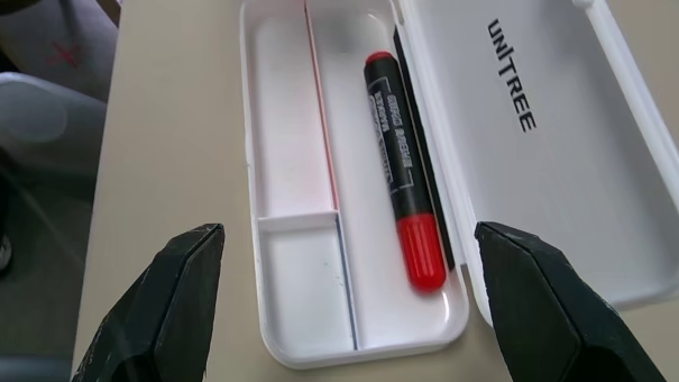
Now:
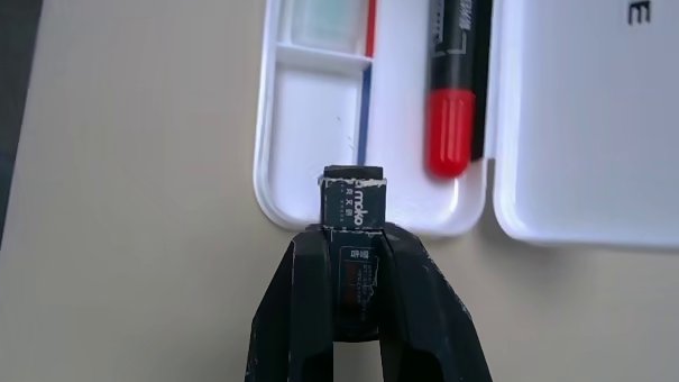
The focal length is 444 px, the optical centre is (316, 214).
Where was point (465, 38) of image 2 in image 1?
[410, 174]
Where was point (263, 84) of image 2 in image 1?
[256, 252]
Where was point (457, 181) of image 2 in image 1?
[443, 290]
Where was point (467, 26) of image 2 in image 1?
[409, 164]
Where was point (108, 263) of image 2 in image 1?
out of view
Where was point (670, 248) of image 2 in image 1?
[616, 306]
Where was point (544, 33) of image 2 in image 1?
[472, 152]
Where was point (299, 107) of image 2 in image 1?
[289, 262]
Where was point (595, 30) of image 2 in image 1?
[504, 142]
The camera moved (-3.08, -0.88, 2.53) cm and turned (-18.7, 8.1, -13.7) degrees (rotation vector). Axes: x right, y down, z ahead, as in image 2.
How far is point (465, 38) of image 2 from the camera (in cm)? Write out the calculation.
In image 1: (410, 174)
Lens distortion: small
Corrected for the turn = (410, 174) rotated by (18.7, -8.1, 13.7) degrees = (376, 40)
Parallax in x = 376 - 465 = -89 px
Pixels from centre = 376 - 316 = 60 px
Depth = (focal length × move right - pixels from centre × move ahead) / parallax = (444 × (-3.08) - 60 × 2.53) / (-89) = (-1367.52 - 151.8) / (-89) = -1519.32 / (-89) = 17.1 cm
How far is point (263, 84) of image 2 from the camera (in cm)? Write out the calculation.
In image 1: (256, 252)
Lens distortion: small
Corrected for the turn = (256, 252) rotated by (18.7, -8.1, 13.7) degrees = (198, 80)
Parallax in x = 198 - 263 = -65 px
Pixels from centre = 198 - 316 = -118 px
Depth = (focal length × move right - pixels from centre × move ahead) / parallax = (444 × (-3.08) - (-118) × 2.53) / (-65) = (-1367.52 - (-298.54)) / (-65) = -1068.98 / (-65) = 16.4 cm
